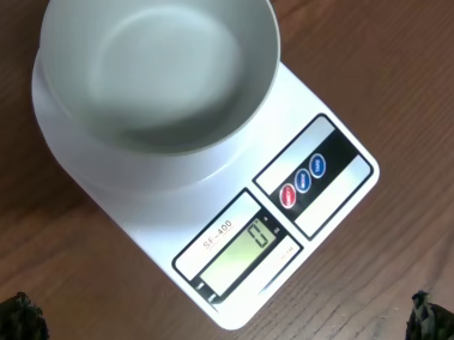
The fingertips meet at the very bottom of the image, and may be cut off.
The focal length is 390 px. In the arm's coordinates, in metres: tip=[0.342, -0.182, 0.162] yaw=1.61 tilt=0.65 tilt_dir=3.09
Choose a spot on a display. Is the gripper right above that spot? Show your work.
Display: pixel (255, 238)
Where the gripper would land: (209, 286)
Error right in the image ≈ 0.028 m
Error up in the image ≈ 0.030 m
Image right, in the arm's axes = (cos(yaw), sin(yaw)) = (cos(1.61), sin(1.61)) = (-0.039, 0.999)
Image up, in the arm's axes = (-sin(yaw), cos(yaw)) = (-0.999, -0.039)
Move = error right × image right + error up × image up = 0.028 × (-0.039, 0.999) + 0.030 × (-0.999, -0.039) = (-0.031, 0.027) m
Target = tip + move = (0.342, -0.182) + (-0.031, 0.027) = (0.311, -0.155) m
Distance to move = √((-0.031)² + 0.027²) = 0.041 m
Lined up (within 0.02 m)? 0.041 ≥ 0.02, so no
